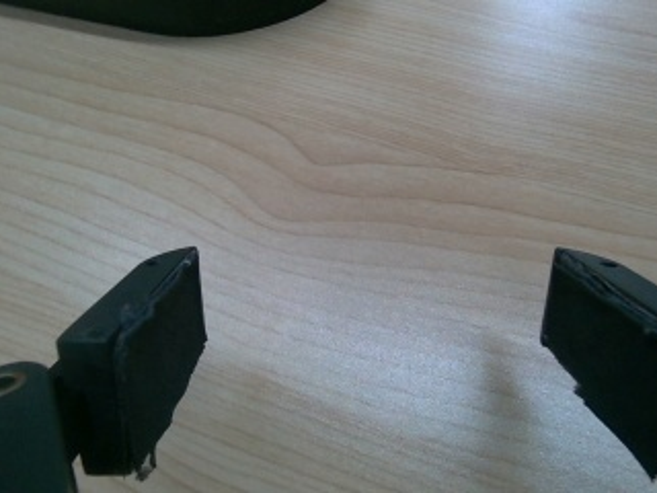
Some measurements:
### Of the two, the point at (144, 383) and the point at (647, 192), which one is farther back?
The point at (647, 192), I'd say.

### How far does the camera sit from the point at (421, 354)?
The depth is 4.8 in.

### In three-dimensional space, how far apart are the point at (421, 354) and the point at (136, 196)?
Somewhere around 4.3 in.

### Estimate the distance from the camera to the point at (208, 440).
Maybe 4.5 in.

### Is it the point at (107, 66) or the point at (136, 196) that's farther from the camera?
The more distant is the point at (107, 66).

